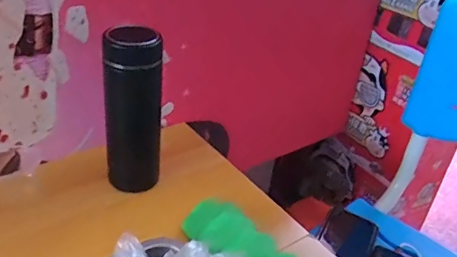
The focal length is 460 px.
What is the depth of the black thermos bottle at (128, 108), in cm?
57.6
